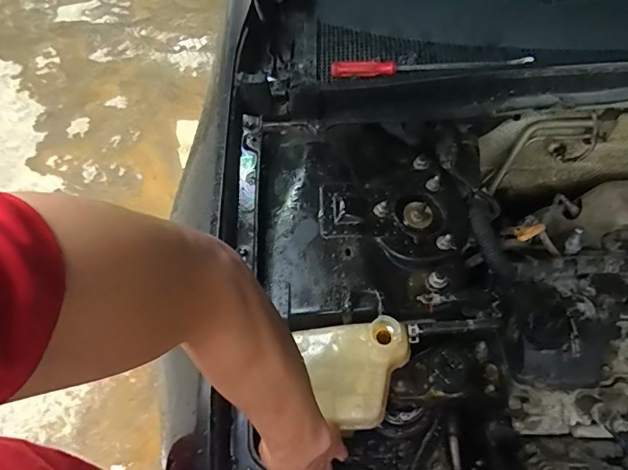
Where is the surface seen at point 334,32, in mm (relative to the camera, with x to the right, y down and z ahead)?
(35, -347, 778)

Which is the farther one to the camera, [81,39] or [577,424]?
[81,39]

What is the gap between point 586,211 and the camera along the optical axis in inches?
31.77

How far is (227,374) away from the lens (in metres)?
0.327

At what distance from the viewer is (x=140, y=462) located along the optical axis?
1.244 meters

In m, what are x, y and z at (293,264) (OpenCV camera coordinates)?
(-0.029, 0.040, 0.623)

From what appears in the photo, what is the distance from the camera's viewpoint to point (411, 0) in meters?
0.723

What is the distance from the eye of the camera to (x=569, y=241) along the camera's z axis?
2.186 ft

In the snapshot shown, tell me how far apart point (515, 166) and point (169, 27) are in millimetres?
2119

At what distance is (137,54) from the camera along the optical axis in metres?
2.356

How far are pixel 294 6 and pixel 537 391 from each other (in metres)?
0.751

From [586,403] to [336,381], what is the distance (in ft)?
1.127

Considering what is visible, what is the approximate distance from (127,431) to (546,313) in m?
1.184

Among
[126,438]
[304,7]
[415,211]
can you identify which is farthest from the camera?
[126,438]

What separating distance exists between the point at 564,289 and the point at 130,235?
2.054ft

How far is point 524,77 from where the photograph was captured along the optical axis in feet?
2.240

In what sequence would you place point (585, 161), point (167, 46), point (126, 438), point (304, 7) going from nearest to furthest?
point (304, 7) → point (585, 161) → point (126, 438) → point (167, 46)

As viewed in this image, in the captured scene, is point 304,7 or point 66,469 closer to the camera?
point 66,469

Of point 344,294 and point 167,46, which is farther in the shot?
point 167,46

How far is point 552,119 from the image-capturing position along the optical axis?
0.851 meters

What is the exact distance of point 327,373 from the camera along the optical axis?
0.556 m

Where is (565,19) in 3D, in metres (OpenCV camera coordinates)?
(0.376, -0.323, 0.680)

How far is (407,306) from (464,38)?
1.457ft
